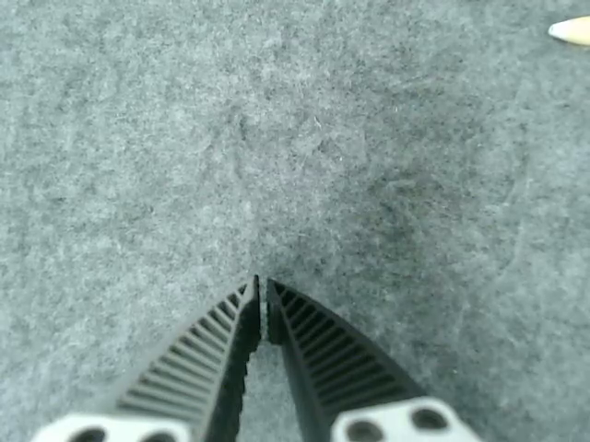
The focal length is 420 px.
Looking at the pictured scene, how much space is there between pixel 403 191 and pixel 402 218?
0.01m

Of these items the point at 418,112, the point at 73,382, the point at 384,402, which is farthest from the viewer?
the point at 418,112

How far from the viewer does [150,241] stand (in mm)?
153

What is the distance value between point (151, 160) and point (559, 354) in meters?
0.16

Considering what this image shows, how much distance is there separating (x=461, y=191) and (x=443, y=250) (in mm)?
24

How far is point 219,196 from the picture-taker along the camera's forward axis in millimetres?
157

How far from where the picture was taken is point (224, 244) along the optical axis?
0.15m

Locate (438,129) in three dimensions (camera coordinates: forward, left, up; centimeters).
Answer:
(16.1, -5.6, 3.6)

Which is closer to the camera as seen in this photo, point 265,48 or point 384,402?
point 384,402

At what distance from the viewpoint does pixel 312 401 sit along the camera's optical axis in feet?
0.27

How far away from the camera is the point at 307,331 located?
4.30 inches

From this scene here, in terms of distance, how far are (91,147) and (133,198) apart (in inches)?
1.06

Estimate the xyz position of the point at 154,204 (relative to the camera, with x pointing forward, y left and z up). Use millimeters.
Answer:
(156, 52, 6)

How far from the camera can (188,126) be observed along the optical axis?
163 mm

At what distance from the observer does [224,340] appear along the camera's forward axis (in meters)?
0.10

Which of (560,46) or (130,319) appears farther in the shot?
(560,46)

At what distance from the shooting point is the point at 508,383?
0.461 ft

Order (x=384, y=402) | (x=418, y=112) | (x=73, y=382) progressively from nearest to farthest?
(x=384, y=402)
(x=73, y=382)
(x=418, y=112)

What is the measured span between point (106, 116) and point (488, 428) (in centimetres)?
17.8

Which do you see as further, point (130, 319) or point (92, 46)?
point (92, 46)

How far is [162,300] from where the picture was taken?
148 millimetres

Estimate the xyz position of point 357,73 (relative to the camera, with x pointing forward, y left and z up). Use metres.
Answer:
(0.167, -0.025, 0.059)

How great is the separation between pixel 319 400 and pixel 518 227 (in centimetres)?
10.9
